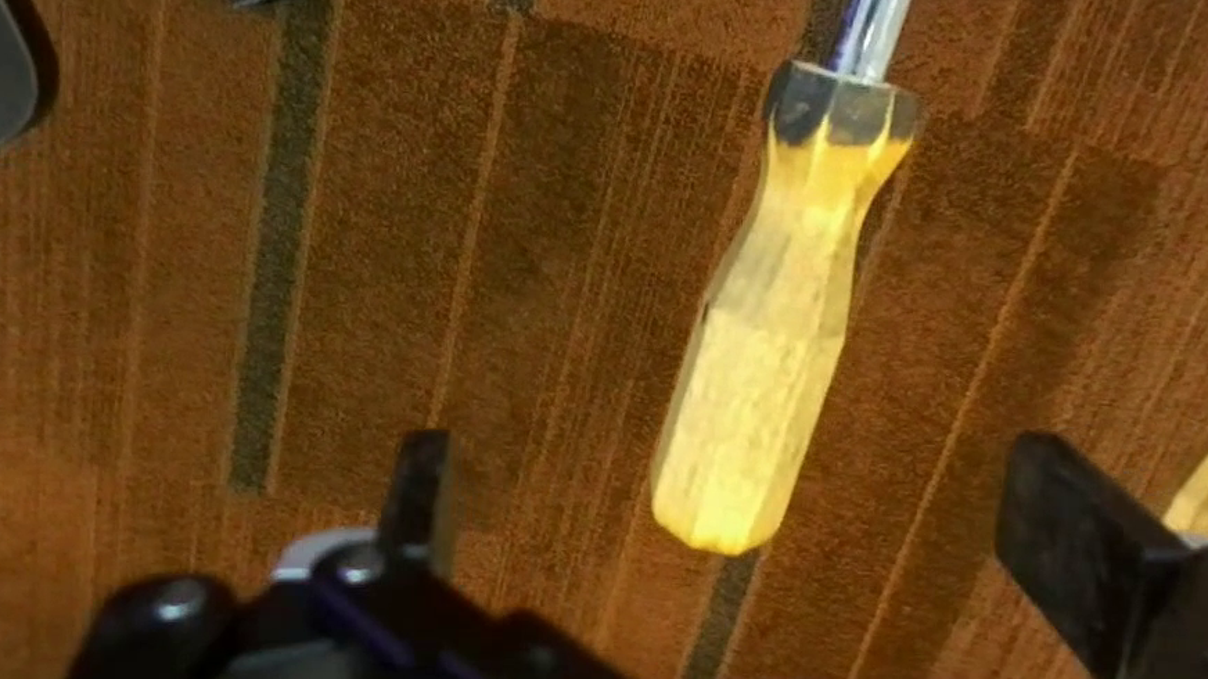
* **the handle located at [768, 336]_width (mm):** 34
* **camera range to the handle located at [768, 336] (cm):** 24.0
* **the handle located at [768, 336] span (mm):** 116
